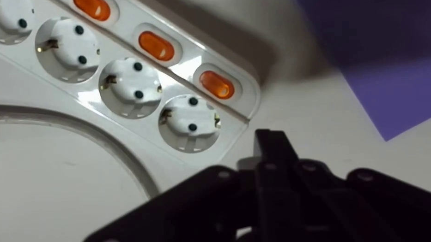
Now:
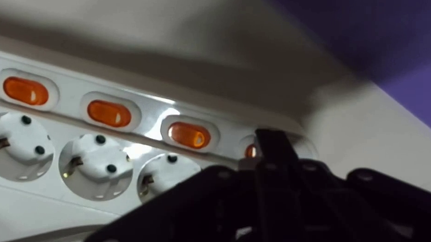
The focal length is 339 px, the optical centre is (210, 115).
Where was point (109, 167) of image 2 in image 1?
[80, 58]
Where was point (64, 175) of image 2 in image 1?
[38, 50]
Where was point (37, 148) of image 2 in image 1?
[20, 21]
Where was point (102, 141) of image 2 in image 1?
[80, 32]
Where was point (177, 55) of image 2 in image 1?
out of view
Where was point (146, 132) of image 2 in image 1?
[119, 32]
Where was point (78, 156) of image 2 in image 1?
[55, 39]
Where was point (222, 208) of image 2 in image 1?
on the gripper
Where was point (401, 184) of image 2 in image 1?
on the gripper
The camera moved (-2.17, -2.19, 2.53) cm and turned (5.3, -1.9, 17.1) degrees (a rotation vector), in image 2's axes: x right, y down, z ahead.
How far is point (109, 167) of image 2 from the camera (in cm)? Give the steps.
In image 1: (80, 58)
Lens distortion: small
Corrected for the turn = (80, 58) rotated by (-5.3, 1.9, -17.1) degrees = (87, 128)
Disparity in y = 128 - 167 = -39 px
Pixels from centre = 128 - 115 = 13 px
Depth = (focal length * move down - pixels from centre * move ahead) / disparity = (339 * (-2.19) - 13 * 2.53) / (-39) = (-742.41 - 32.89) / (-39) = -775.3 / (-39) = 19.9 cm
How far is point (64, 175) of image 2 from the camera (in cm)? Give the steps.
In image 1: (38, 50)
Lens distortion: small
Corrected for the turn = (38, 50) rotated by (-5.3, 1.9, -17.1) degrees = (46, 133)
Disparity in y = 133 - 175 = -42 px
Pixels from centre = 133 - 115 = 18 px
Depth = (focal length * move down - pixels from centre * move ahead) / disparity = (339 * (-2.19) - 18 * 2.53) / (-42) = (-742.41 - 45.54) / (-42) = -787.95 / (-42) = 18.8 cm
